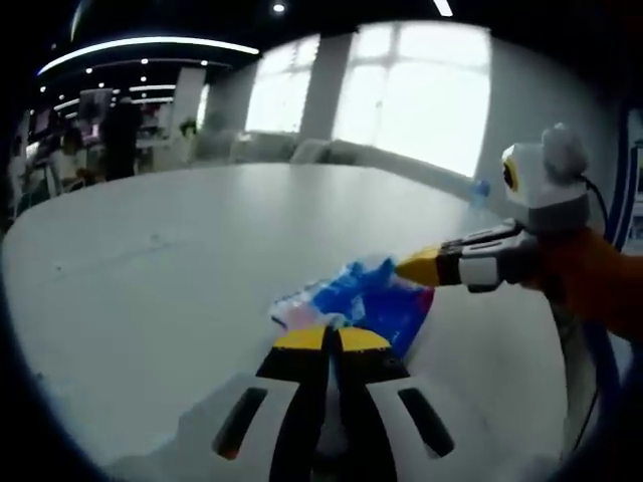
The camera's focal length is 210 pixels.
Need depth of the table at (151, 271) from the camera.
A. 5.6 cm
B. 3.1 cm
C. 10.3 cm
D. 18.7 cm
Answer: D
Guess how far the point at (456, 329) is from the lens.
A. 14.0 cm
B. 19.9 cm
C. 9.9 cm
Answer: B
How far would I have to move to get from the table at (151, 271) to the point at (170, 115) in a straight line?
A. 592.7 cm
B. 981.4 cm
Answer: A
Quick one: the point at (305, 161) nearer the lens than the point at (175, 145)?
A. No
B. Yes
Answer: B
Let me check the distance from the point at (305, 161) to the point at (210, 180).
A. 122.5 cm
B. 75.1 cm
Answer: B
Judging from the image, how far is the point at (456, 329) from the point at (175, 145)?
A. 298.2 cm
B. 179.0 cm
Answer: A
Based on this photo, what's the distance between the point at (202, 348) and the point at (255, 90)?
A. 156.0 cm
B. 463.8 cm
C. 799.5 cm
D. 269.0 cm
Answer: B
